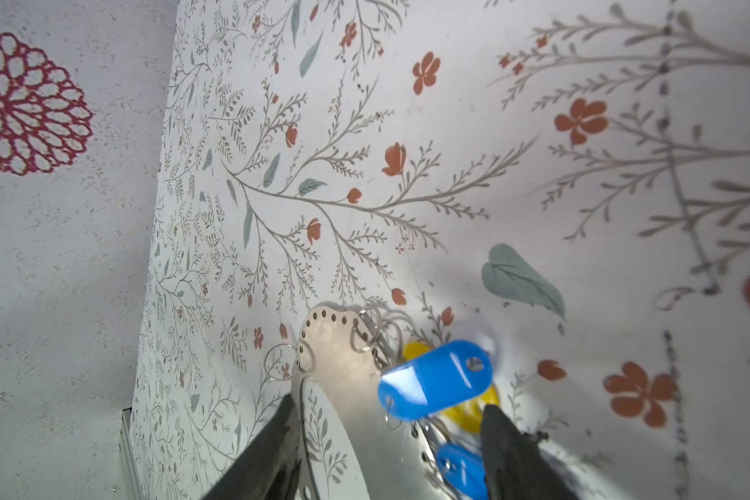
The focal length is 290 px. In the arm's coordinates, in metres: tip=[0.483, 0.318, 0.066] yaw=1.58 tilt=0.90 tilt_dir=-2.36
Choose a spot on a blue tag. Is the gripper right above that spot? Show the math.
Blue tag: pixel (447, 376)
Going straight down, the gripper lands at: (431, 399)
Offset right in the picture: about 0.007 m
Offset up in the picture: about 0.009 m
Picture right, in the arm's axes = (cos(yaw), sin(yaw)) = (cos(1.58), sin(1.58)) = (-0.009, 1.000)
Picture up, in the arm's axes = (-sin(yaw), cos(yaw)) = (-1.000, -0.009)
Move = offset right * picture right + offset up * picture up = 0.007 * (-0.009, 1.000) + 0.009 * (-1.000, -0.009) = (-0.009, 0.007) m
Target = tip + move = (0.483, 0.318) + (-0.009, 0.007) = (0.474, 0.325) m
Length of the move = sqrt((-0.009)^2 + 0.007^2) = 0.011 m
Lined up (within 0.02 m)? 0.011 < 0.02, so yes
